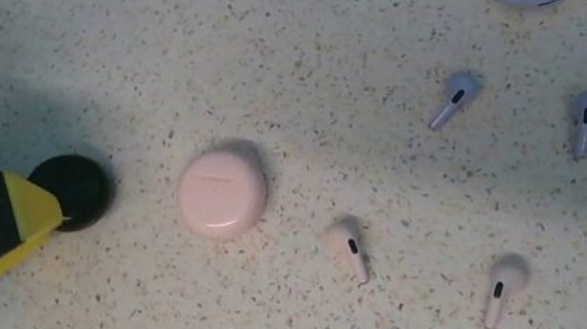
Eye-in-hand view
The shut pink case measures 5 cm across.
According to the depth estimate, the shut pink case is 29 cm from the camera.
